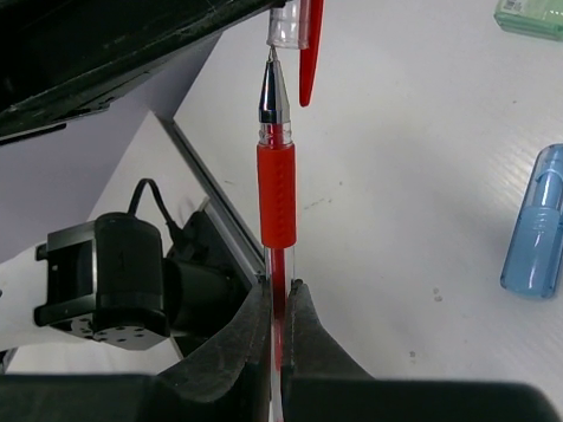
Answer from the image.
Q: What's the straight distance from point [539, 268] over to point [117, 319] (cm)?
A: approximately 25.0 cm
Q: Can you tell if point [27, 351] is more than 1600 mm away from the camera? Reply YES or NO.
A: NO
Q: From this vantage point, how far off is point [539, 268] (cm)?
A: approximately 23.2 cm
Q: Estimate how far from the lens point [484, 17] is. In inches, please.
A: approximately 12.0 in
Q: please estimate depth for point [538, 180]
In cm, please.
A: approximately 24.6 cm
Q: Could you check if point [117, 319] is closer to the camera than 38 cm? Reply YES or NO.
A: YES
